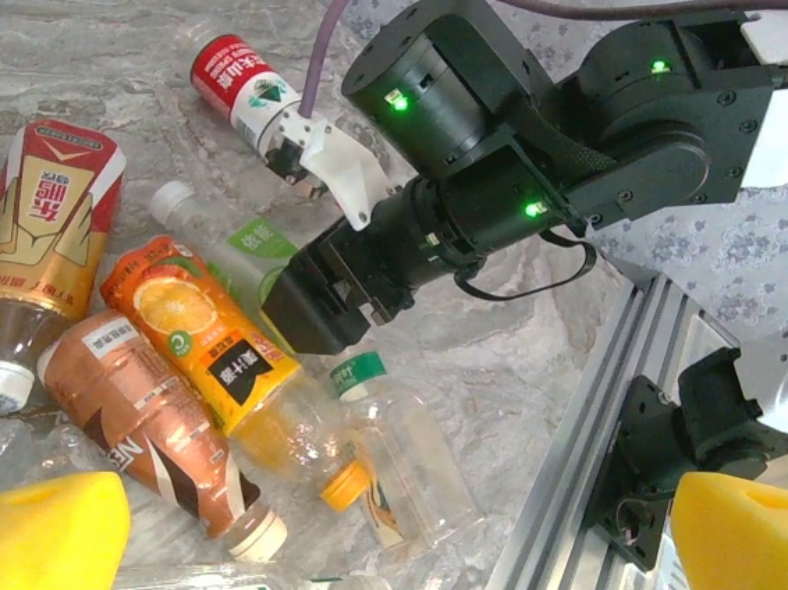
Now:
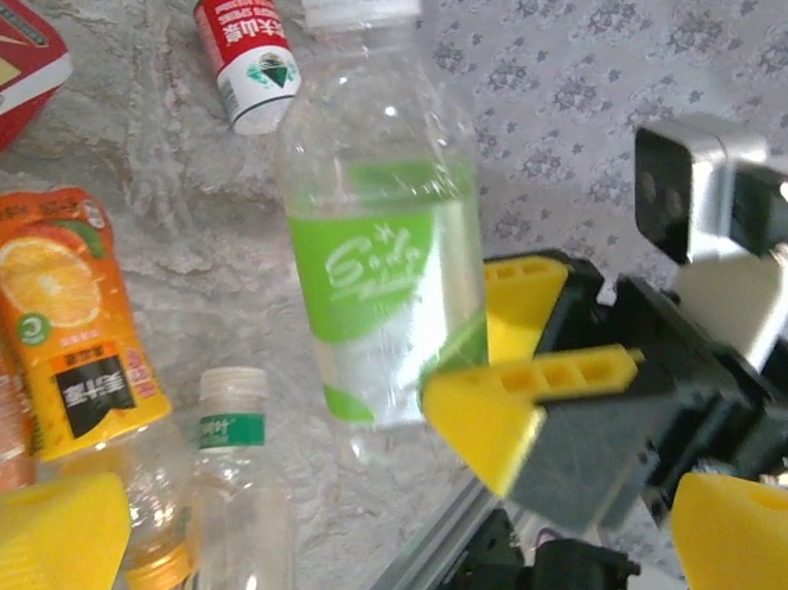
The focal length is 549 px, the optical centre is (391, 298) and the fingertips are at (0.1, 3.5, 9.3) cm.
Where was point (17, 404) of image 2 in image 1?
[191, 393]
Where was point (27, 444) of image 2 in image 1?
[210, 421]
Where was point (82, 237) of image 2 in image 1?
[181, 266]
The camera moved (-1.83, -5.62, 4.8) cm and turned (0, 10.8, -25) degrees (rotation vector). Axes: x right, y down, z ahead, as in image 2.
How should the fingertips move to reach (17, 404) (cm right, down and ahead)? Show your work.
Same point in image 1: (191, 393)
Lens distortion: small
With the camera's turn undone = (191, 393) rotated by (0, -10.8, 25) degrees = (42, 276)
Shift in y = 276 − 404 = -128 px
Pixels from centre = 276 − 298 = -22 px
Depth = (focal length × move down − pixels from centre × move ahead) / shift = (549 × (-5.62) − (-22) × 4.8) / (-128) = (-3085.38 − (-105.6)) / (-128) = -2979.78 / (-128) = 23.3 cm
Right of the camera ≈ -16.1 cm
Down from the camera ≈ 4.6 cm
From the fingertips = (right, down, depth) − fingertips = (-16.1, 4.6, 23.3) − (0.1, 3.5, 9.3) = (-16.2, 1.1, 14.0) cm
Between the fingers? no
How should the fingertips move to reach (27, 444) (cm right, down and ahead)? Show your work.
Same point in image 1: (210, 421)
Lens distortion: small
With the camera's turn undone = (210, 421) rotated by (0, -10.8, 25) degrees = (49, 313)
Shift in y = 313 − 444 = -131 px
Pixels from centre = 313 − 298 = 15 px
Depth = (focal length × move down − pixels from centre × move ahead) / shift = (549 × (-5.62) − 15 × 4.8) / (-131) = (-3085.38 − 72) / (-131) = -3157.38 / (-131) = 24.1 cm
Right of the camera ≈ -16.2 cm
Down from the camera ≈ 6.5 cm
From the fingertips = (right, down, depth) − fingertips = (-16.2, 6.5, 24.1) − (0.1, 3.5, 9.3) = (-16.3, 3.0, 14.8) cm
Between the fingers? no
